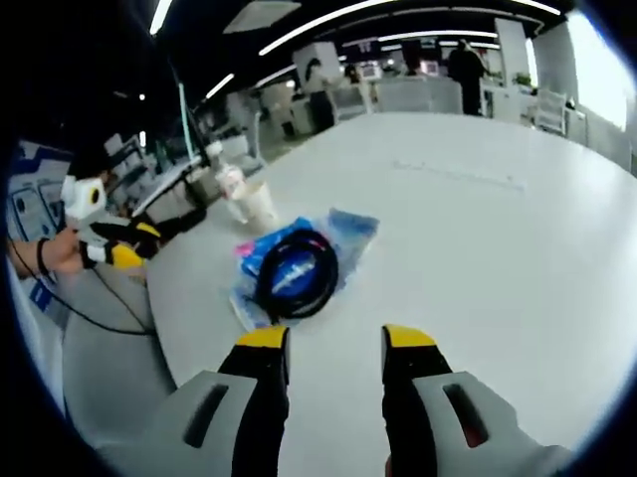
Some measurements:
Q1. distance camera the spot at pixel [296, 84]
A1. 139.4 inches

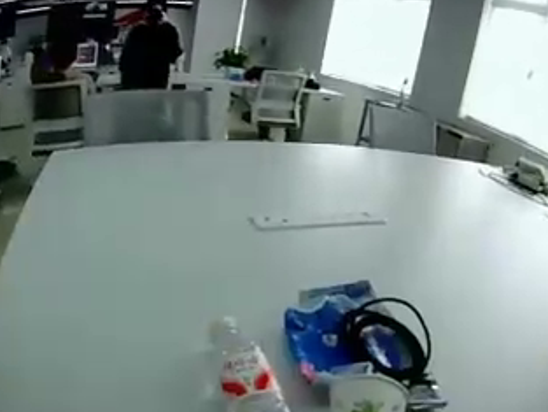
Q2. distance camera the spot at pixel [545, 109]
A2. 85.2 inches

